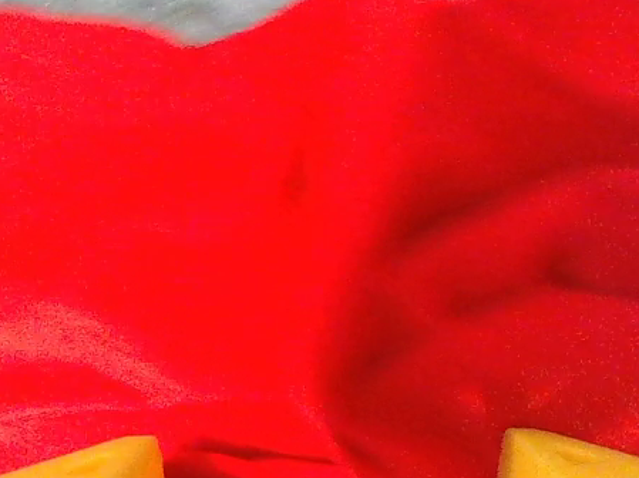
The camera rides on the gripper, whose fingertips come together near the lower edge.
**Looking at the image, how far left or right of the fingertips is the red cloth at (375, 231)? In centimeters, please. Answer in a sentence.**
The left/right gap between the gripper fingers and the red cloth at (375, 231) measures 1.1 centimeters right.

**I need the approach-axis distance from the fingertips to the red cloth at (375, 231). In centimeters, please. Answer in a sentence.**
For the fingertips to be even with the red cloth at (375, 231), the arm must advance 5.5 centimeters.

